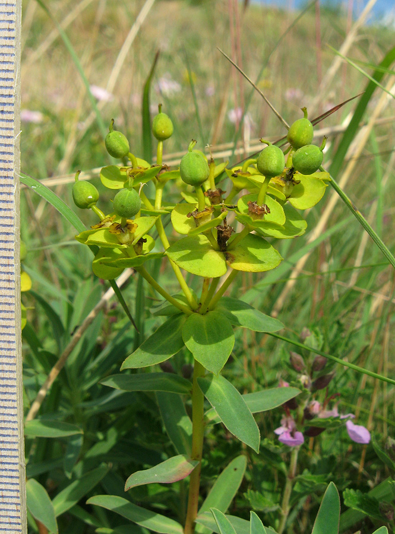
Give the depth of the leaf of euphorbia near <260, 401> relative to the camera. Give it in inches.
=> The camera is 4 in from the leaf of euphorbia near <260, 401>.
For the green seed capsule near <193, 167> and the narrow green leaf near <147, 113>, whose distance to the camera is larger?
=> The narrow green leaf is further away.
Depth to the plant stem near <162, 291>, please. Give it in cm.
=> 9 cm, roughly.
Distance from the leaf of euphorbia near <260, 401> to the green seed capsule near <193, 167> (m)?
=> 0.04 m or so.
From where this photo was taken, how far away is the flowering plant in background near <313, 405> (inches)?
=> Looks like 5 in.
